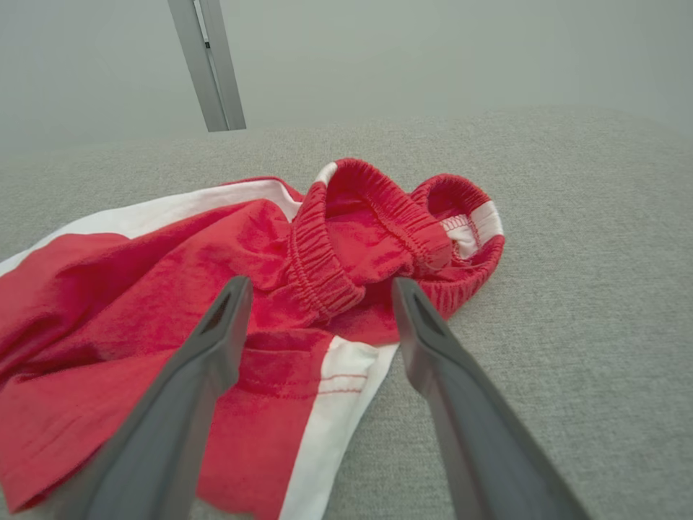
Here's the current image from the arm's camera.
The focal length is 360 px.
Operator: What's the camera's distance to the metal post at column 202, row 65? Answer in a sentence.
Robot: The camera sees the metal post at column 202, row 65 at a depth of 57.5 cm.
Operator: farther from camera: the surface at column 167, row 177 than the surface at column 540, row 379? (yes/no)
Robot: Yes
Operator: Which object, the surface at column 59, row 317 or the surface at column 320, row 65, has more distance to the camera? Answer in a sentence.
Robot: Of the two, the surface at column 59, row 317 and the surface at column 320, row 65, the farther is the surface at column 320, row 65.
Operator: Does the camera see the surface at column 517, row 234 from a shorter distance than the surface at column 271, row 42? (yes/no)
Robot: Yes
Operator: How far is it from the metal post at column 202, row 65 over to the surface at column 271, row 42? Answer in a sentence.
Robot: Measured in 3D, the distance from the metal post at column 202, row 65 to the surface at column 271, row 42 is 12.5 cm.
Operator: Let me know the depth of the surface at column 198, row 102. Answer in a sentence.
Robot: From the viewpoint of this photo, the surface at column 198, row 102 is 61.3 cm away.
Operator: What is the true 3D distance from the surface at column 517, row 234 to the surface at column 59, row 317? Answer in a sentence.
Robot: Taking depth into account, the surface at column 517, row 234 and the surface at column 59, row 317 are 23.5 cm apart.
